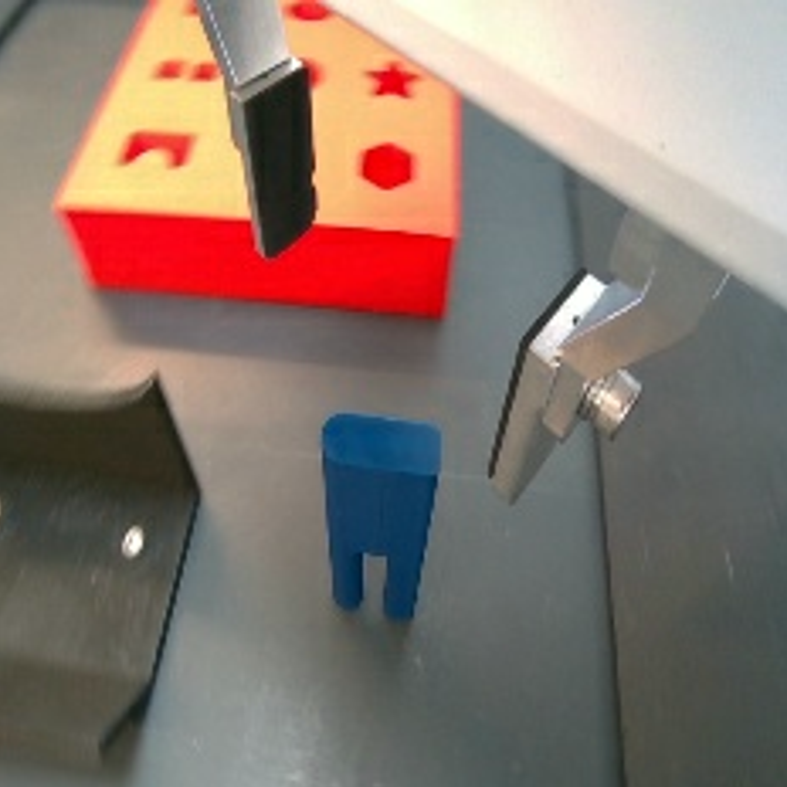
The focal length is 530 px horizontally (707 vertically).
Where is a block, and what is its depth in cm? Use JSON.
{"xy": [381, 476], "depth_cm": 17.2}
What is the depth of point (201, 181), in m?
0.309
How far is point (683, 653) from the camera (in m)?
0.214
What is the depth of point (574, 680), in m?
0.238
